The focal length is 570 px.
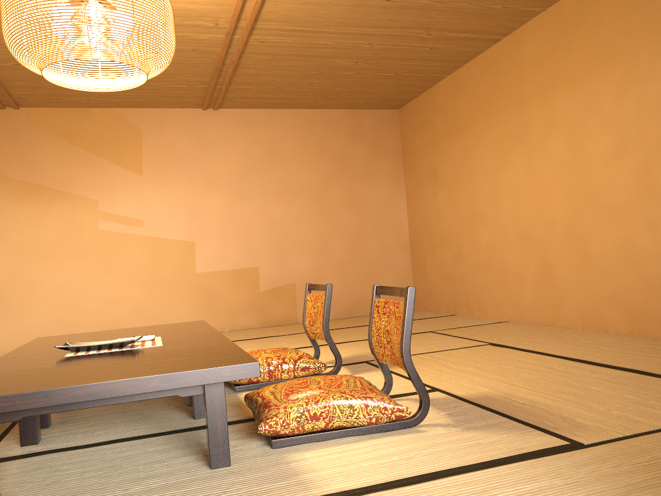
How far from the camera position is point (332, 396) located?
218cm

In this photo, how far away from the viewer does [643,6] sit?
3622 millimetres

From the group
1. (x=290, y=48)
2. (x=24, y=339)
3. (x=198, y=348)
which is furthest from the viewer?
(x=24, y=339)

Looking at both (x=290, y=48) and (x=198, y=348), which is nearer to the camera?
(x=198, y=348)

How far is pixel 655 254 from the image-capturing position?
368 centimetres

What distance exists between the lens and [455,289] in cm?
612

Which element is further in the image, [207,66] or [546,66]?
[207,66]

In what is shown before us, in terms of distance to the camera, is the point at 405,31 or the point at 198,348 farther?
the point at 405,31

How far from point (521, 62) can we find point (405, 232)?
2.72m

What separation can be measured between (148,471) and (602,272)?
3.42 m

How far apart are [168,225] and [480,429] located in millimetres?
4828

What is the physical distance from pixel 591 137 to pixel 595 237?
72 centimetres

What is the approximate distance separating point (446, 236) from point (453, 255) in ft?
0.81

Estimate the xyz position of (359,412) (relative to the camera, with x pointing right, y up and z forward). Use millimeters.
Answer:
(108, -574, 2149)

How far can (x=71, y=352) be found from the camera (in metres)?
2.56

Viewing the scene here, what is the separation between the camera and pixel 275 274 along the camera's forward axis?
6.57m

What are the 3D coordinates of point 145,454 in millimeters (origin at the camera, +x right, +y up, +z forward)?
(-693, -732, 2144)

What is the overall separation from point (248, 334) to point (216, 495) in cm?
425

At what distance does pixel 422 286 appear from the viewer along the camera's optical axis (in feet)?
22.5

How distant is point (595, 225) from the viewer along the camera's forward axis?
415 centimetres

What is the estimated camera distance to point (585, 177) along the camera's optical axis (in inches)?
166

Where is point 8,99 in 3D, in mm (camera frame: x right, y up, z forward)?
(-3096, 1533, 5496)

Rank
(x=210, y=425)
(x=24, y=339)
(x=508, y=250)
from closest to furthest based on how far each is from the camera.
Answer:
(x=210, y=425), (x=508, y=250), (x=24, y=339)
